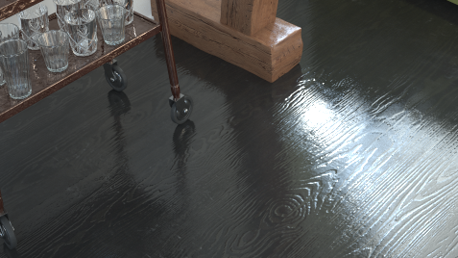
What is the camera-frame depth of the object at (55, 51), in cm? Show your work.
Edges: (53, 29), (53, 72)
Actual size across the view ≈ 12.5 cm
Size in pixels = 72 − 29 = 43 px
Focal length ≈ 850 px
Distance = focal length × actual size / size in pixels = 850 × 12.5 / 43 = 247.1 cm
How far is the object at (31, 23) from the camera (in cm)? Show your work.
Edges: (36, 4), (35, 49)
Actual size across the view ≈ 13.6 cm
Size in pixels = √((36 − 35)² + (49 − 4)²) = 45 px
Distance = focal length × actual size / size in pixels = 850 × 13.6 / 45 = 256.9 cm
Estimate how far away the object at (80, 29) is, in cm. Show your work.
Edges: (82, 8), (82, 56)
Actual size across the view ≈ 14.4 cm
Size in pixels = 56 − 8 = 48 px
Distance = focal length × actual size / size in pixels = 850 × 14.4 / 48 = 255.0 cm
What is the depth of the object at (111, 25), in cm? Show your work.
Edges: (111, 4), (111, 46)
Actual size across the view ≈ 12.8 cm
Size in pixels = 46 − 4 = 42 px
Distance = focal length × actual size / size in pixels = 850 × 12.8 / 42 = 259.0 cm
